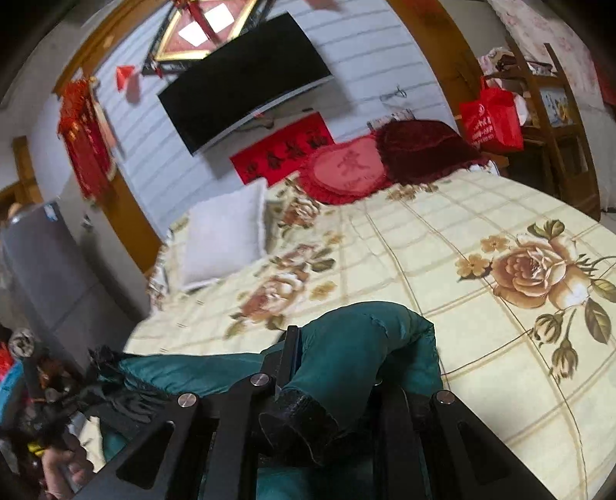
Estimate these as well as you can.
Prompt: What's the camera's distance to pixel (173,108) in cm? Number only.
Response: 79.5

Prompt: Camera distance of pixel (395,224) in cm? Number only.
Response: 54.4

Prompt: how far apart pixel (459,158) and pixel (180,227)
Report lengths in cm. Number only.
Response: 135.4

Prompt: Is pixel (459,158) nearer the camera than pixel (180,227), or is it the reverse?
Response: pixel (459,158)

